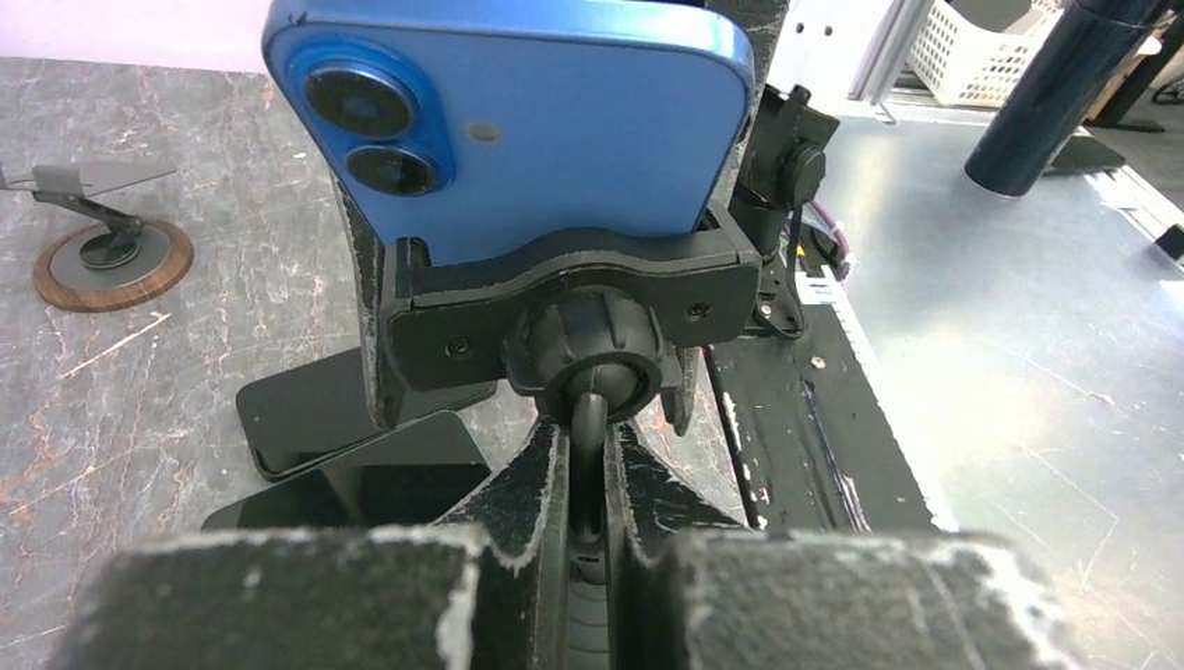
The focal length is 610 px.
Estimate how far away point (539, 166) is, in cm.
10.2
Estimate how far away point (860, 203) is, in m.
0.598
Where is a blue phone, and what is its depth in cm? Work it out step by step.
Pixel: (520, 119)
Edges: (309, 132), (739, 132)
Size in the image = 739 − 309 = 430 px
Actual size ≈ 6.9 cm
Distance = focal length × actual size ÷ size in the image = 610 × 6.9 ÷ 430 = 9.8 cm
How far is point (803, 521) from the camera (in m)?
0.362
